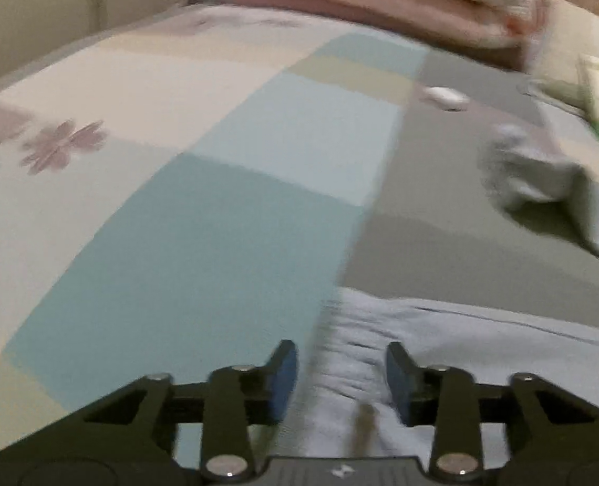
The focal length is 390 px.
From where the picture was taken, point (85,260) is about 24.4 centimeters away.
A string stretched from point (303,274) to point (103,388) would measure 14.3 centimeters.
The camera is separated from point (160,235) by 26.7 centimeters.
Checking point (103,388) against point (133,314), the farther from the camera turns out to be point (133,314).
